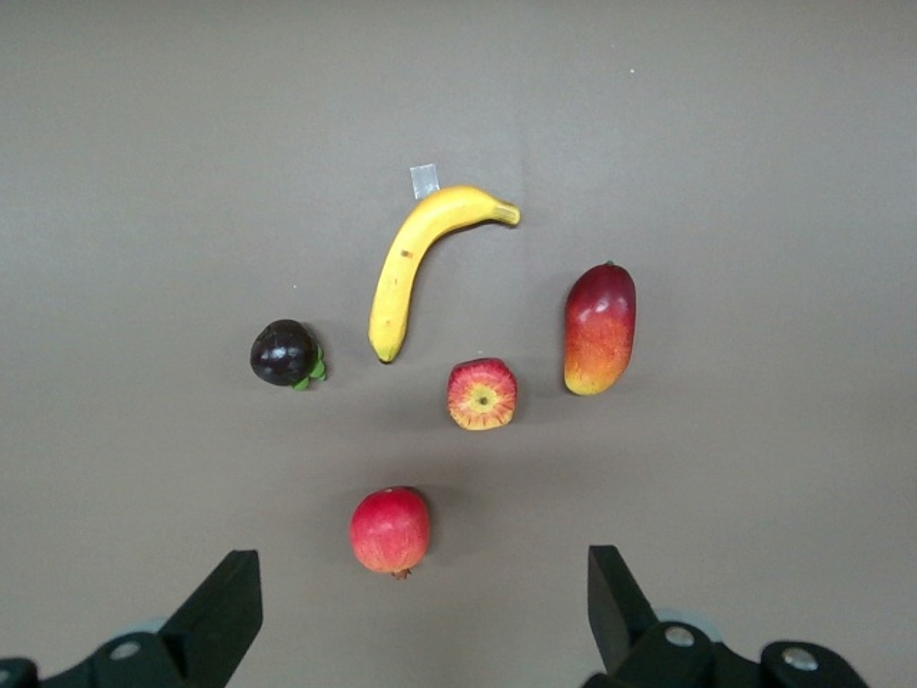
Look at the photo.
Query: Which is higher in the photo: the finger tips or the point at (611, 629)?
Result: The finger tips are higher in the photo.
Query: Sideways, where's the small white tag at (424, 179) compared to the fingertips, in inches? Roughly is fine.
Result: 1 inch left.
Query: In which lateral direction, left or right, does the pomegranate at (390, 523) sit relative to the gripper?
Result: Left.
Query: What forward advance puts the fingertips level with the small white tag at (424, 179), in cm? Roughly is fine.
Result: 38 centimeters.
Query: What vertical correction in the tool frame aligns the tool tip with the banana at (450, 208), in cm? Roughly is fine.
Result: Move the gripper 16 centimeters up.
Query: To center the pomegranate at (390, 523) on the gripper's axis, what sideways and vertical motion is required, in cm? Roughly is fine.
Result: It's 6 centimeters left and 13 centimeters down.
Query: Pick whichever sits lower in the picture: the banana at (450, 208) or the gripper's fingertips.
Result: The gripper's fingertips are lower in the picture.
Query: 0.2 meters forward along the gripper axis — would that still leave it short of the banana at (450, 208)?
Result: Yes.
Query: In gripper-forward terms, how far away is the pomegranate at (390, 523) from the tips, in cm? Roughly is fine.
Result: 34 centimeters.
